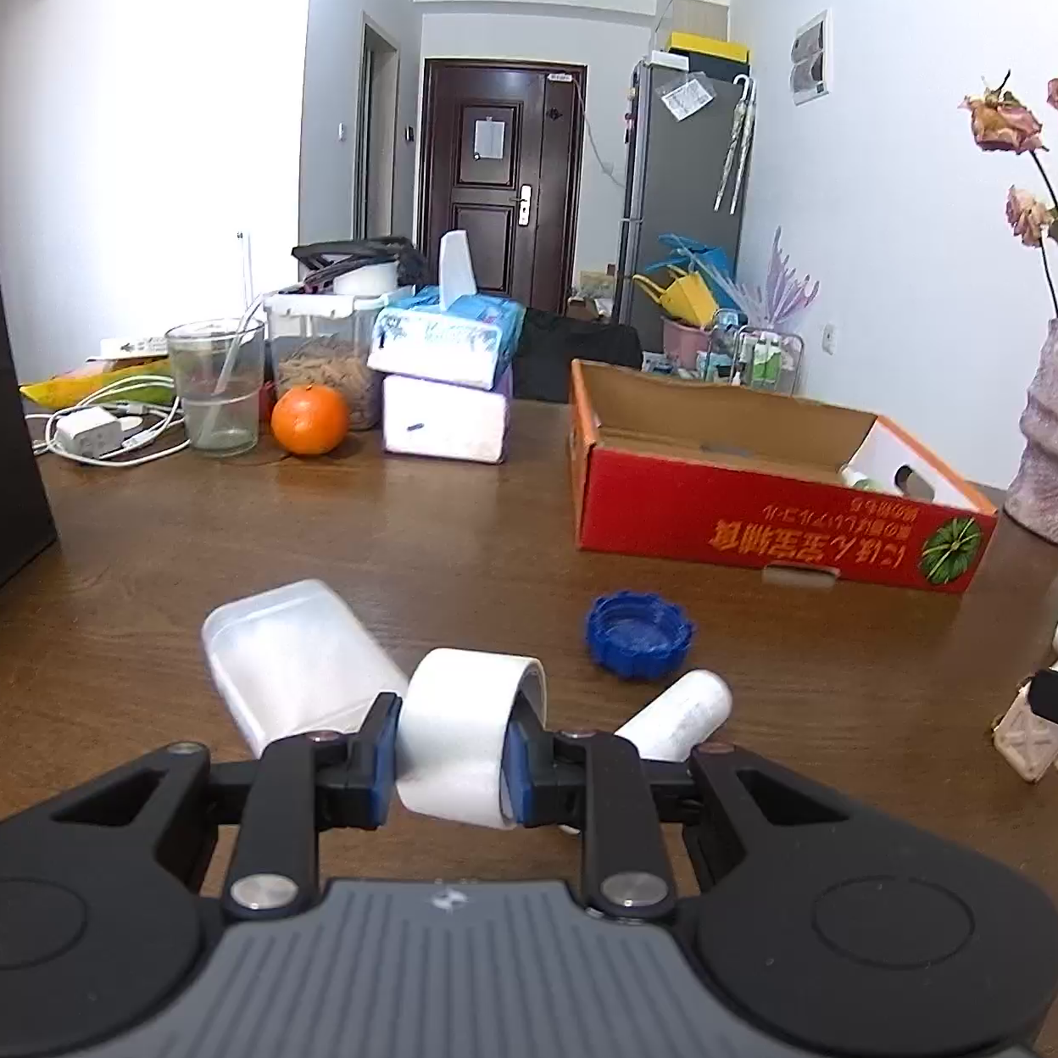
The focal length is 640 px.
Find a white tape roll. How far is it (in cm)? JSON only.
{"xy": [457, 706], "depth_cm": 12.7}
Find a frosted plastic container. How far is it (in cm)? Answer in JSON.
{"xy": [292, 660], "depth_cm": 24.5}
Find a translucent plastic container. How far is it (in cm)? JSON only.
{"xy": [316, 336], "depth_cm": 52.9}
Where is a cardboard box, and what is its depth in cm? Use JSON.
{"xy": [716, 473], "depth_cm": 36.2}
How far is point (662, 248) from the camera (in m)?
2.603
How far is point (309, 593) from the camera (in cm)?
28.0
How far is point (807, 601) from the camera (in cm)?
36.6
